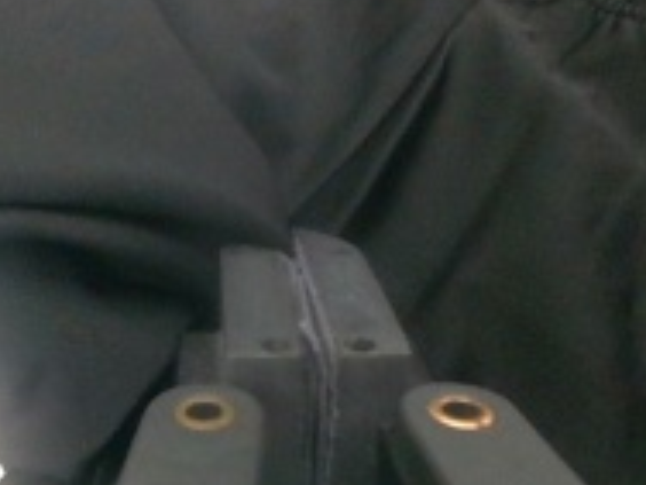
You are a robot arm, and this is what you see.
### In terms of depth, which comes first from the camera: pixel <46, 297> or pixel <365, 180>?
pixel <46, 297>

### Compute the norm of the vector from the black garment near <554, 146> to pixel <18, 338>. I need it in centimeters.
10.1

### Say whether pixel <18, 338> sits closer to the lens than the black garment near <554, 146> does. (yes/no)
yes

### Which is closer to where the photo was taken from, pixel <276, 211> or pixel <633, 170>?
pixel <276, 211>

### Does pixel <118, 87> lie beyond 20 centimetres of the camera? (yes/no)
no

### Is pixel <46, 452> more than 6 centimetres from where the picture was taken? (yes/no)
yes

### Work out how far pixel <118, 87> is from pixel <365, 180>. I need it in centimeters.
5.2

